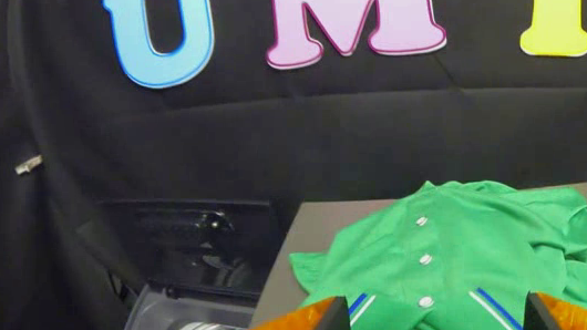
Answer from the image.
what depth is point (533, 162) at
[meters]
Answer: Around 0.678 m
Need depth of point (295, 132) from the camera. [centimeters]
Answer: Around 77.1 cm
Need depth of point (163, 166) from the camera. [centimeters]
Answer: Around 90.4 cm
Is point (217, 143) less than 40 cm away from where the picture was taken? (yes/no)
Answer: No
